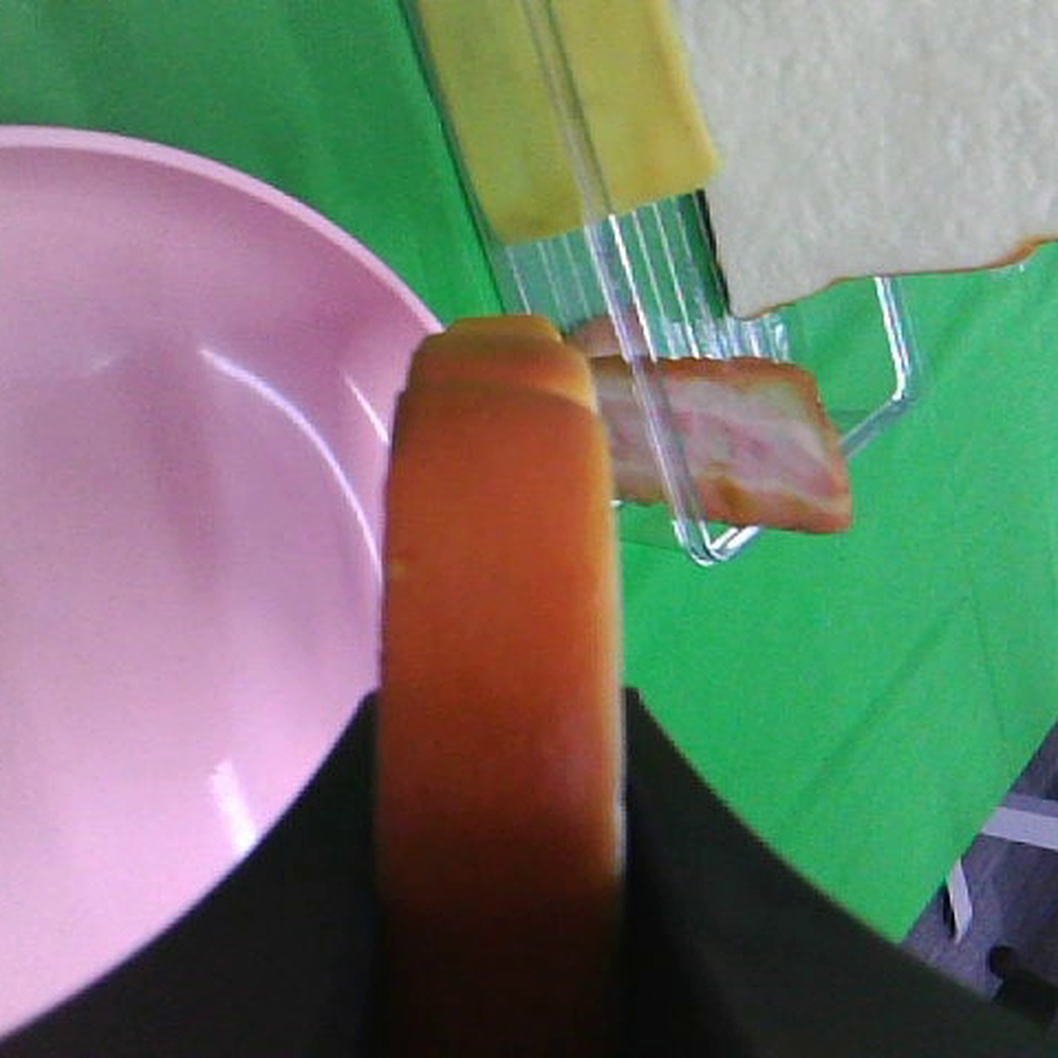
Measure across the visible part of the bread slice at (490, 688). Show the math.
Physical size ≈ 1.8 cm
Edges: (380, 688), (618, 688)
Size in pixels = 618 − 380 = 238 px
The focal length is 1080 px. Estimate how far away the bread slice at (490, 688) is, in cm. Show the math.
Depth = focal length × physical size ÷ size in pixels = 1080 × 1.8 ÷ 238 = 8.2 cm
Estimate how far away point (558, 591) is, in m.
0.081
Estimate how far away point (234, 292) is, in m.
0.229
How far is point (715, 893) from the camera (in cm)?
7.8
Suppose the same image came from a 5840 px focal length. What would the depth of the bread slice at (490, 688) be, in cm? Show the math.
Depth = focal length × physical size ÷ size in pixels = 5840 × 1.8 ÷ 238 = 44.2 cm
